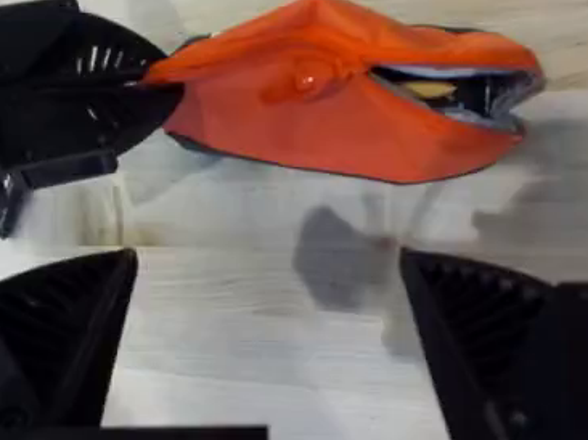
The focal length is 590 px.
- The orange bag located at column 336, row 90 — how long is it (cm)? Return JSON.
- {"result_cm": 18.7}
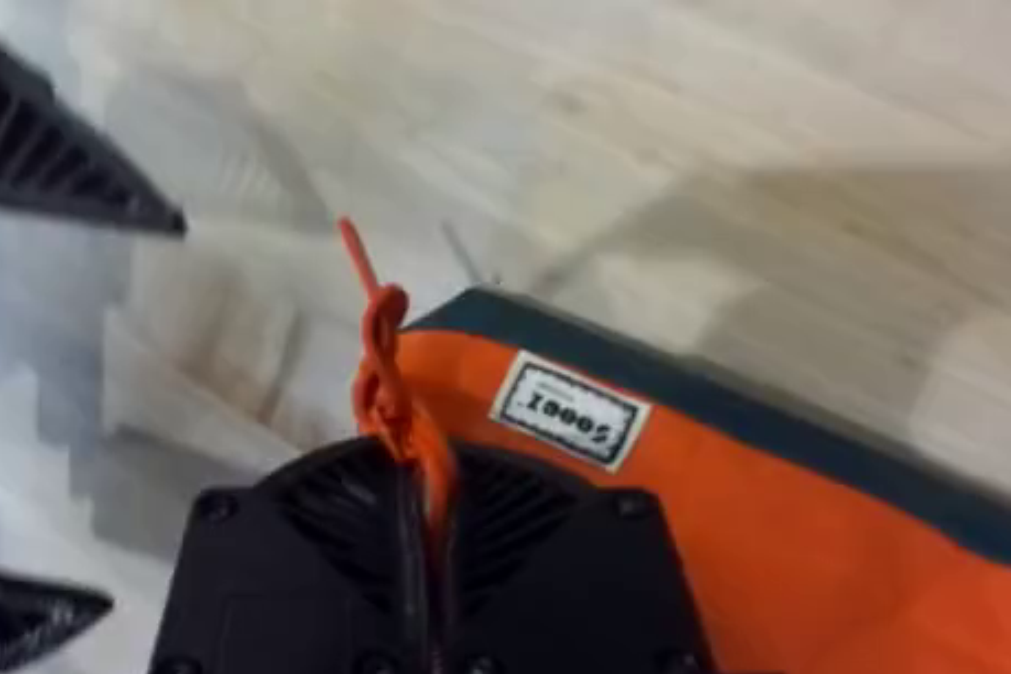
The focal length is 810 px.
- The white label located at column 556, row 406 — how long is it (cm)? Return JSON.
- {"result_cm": 3.7}
